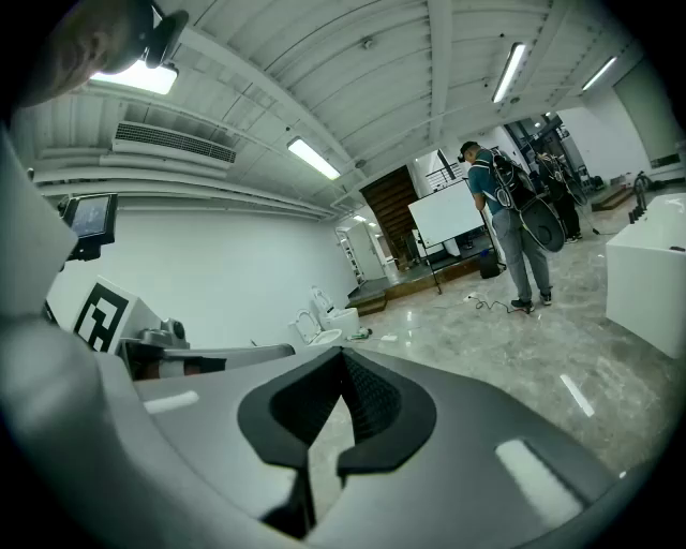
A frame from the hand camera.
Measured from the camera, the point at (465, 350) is 1.01 meters away.
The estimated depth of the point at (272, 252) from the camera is 2.33 meters.
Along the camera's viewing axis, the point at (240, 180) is 1.75 meters out.
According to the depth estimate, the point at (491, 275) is 1.81 meters from the camera.
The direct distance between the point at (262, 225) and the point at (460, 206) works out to 3.22 meters.
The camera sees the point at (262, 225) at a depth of 2.30 meters.
